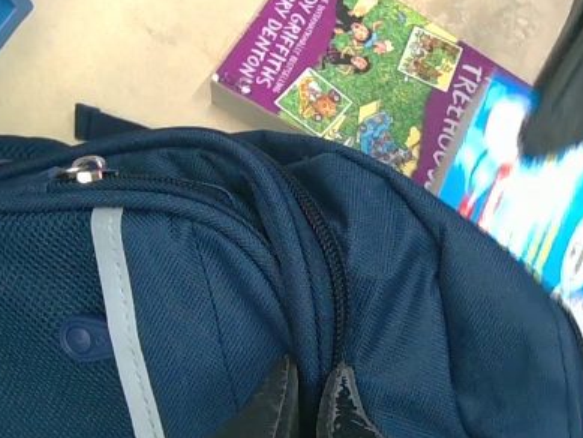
### how far away is the spot at pixel x=24, y=224 from the camera in this shot
Use a full sentence.
In this image, the depth of the spot at pixel x=24, y=224 is roughly 6.0in.

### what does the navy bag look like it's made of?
it looks like it's made of woven fabric.

### camera to the purple book at x=351, y=57 distance pls
Use a full sentence.
The camera sees the purple book at x=351, y=57 at a depth of 16.2in.

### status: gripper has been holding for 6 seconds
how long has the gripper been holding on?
6 seconds

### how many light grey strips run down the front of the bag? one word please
one

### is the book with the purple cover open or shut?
the book is shut.

### How far are the purple book at x=351, y=57 and the spot at pixel x=167, y=194 from each other? Use a full sentence.
The distance separating the purple book at x=351, y=57 and the spot at pixel x=167, y=194 is roughly 11.4in.

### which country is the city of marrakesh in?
marrakesh is in morocco.

### Of the spot at pixel x=543, y=101 and the spot at pixel x=312, y=273, which one is farther from the camera? Use a full sentence.
Of the spot at pixel x=312, y=273 and the spot at pixel x=543, y=101, the more distant from the viewpoint is the spot at pixel x=543, y=101.

